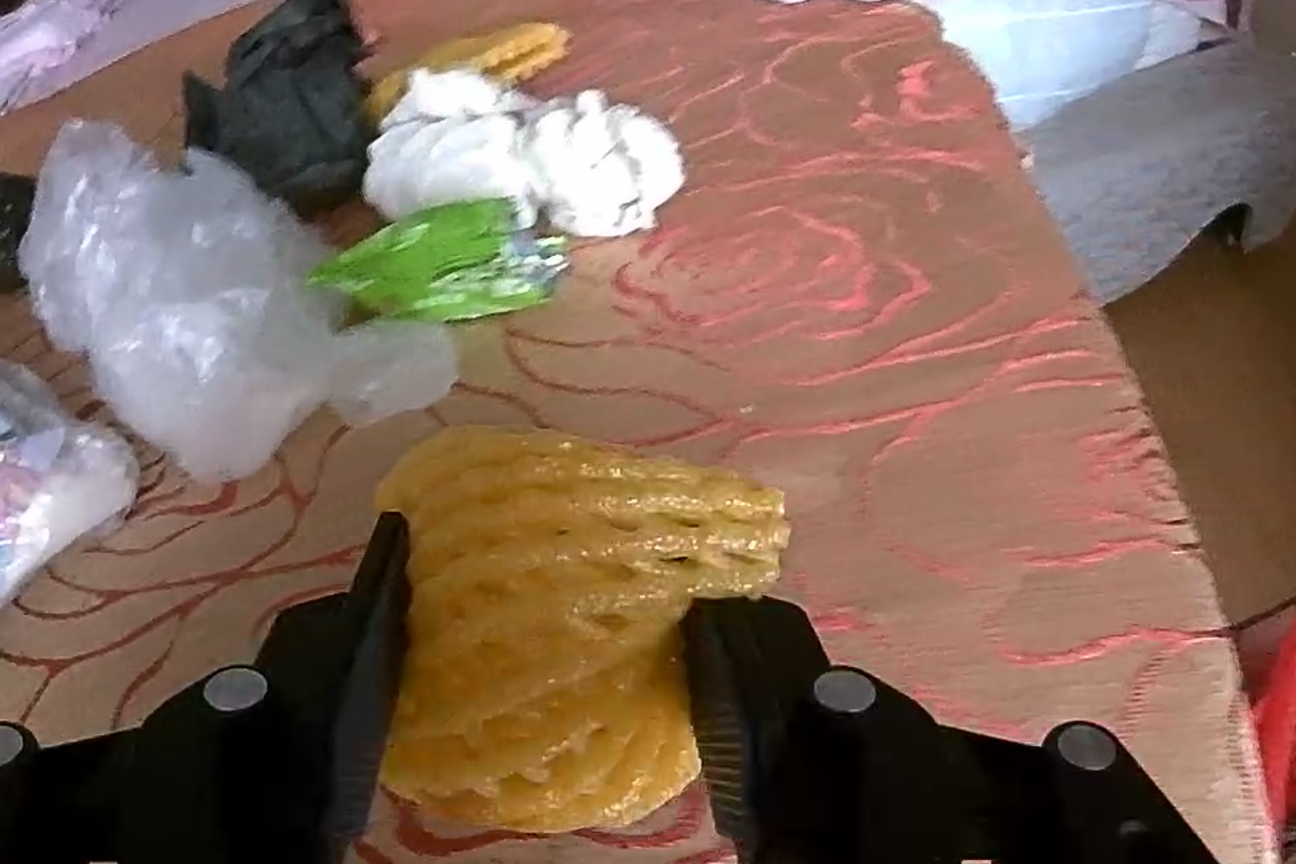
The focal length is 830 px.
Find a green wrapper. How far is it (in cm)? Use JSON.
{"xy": [449, 263], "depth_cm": 18.9}
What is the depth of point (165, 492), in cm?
19.5
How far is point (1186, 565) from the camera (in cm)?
12.8
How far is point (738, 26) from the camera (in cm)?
32.7
